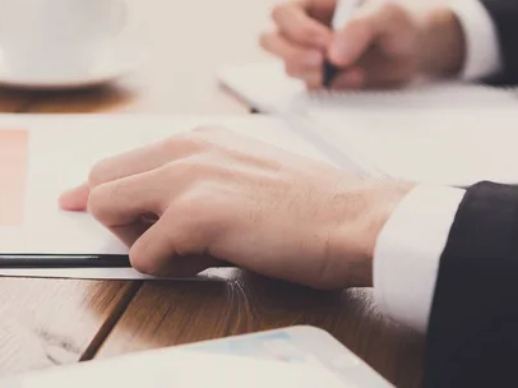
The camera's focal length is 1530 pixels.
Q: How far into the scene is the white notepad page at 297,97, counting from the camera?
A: 105.2 cm
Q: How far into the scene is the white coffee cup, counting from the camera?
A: 103.9 cm
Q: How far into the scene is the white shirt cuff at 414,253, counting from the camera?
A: 74.3 cm
